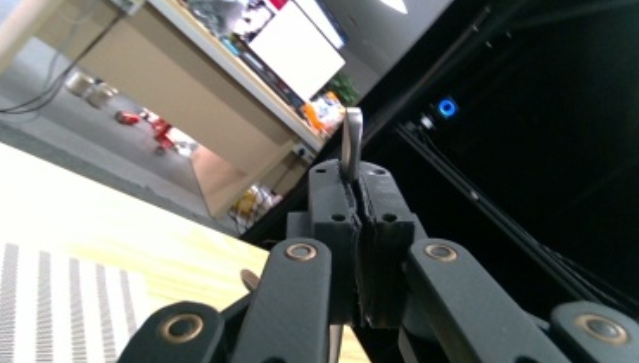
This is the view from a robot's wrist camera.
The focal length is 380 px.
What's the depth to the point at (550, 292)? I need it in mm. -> 1133mm
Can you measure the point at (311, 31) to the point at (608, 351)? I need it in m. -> 2.168m
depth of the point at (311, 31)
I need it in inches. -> 80.6in
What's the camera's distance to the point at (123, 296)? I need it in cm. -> 31.9cm
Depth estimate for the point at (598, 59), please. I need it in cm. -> 131.5cm
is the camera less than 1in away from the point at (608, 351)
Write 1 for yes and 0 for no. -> 0
